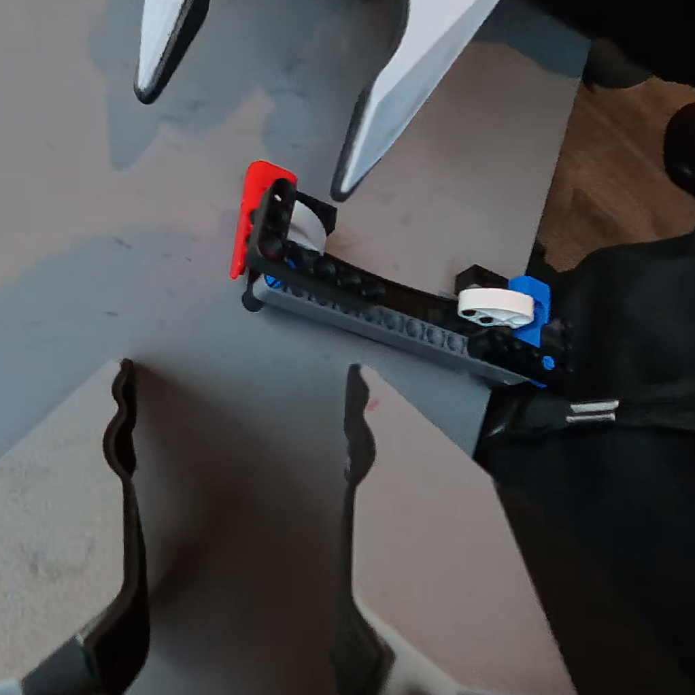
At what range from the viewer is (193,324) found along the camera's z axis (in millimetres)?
162

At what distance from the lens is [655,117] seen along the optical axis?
2051 mm

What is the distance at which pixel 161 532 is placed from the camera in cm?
13.5

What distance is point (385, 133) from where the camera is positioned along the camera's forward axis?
158 millimetres

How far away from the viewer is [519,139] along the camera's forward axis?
0.290 m

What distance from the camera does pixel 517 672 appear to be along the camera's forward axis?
0.213ft

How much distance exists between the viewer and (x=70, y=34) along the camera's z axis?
0.173m

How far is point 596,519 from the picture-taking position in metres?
0.208

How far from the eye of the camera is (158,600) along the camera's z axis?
12.8 cm
